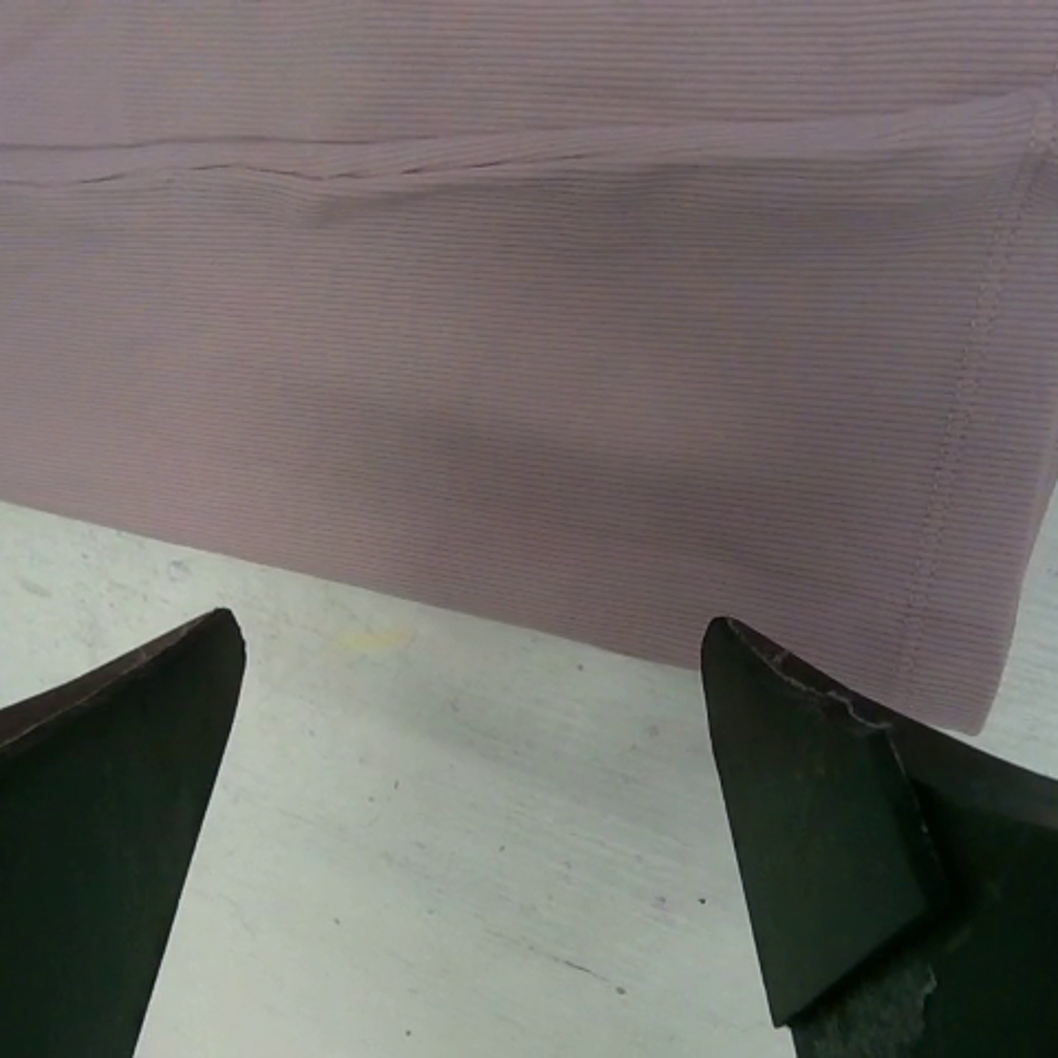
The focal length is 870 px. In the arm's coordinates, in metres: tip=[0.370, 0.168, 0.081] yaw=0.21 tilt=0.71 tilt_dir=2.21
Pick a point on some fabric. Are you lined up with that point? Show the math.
Fabric: at (616, 325)
Going straight down, the gripper lands at: (570, 547)
Gap right in the picture ≈ 0.009 m
Gap up in the picture ≈ 0.052 m
Picture right, in the arm's axes = (cos(yaw), sin(yaw)) = (cos(0.21), sin(0.21)) = (0.978, 0.208)
Picture up, in the arm's axes = (-sin(yaw), cos(yaw)) = (-0.208, 0.978)
Move = gap right × picture right + gap up × picture up = 0.009 × (0.978, 0.208) + 0.052 × (-0.208, 0.978) = (-0.002, 0.053) m
New position = tip + move = (0.370, 0.168) + (-0.002, 0.053) = (0.368, 0.221) m
Length of the move = √((-0.002)² + 0.053²) = 0.053 m
Lined up (within 0.02 m)? 0.053 ≥ 0.02, so no
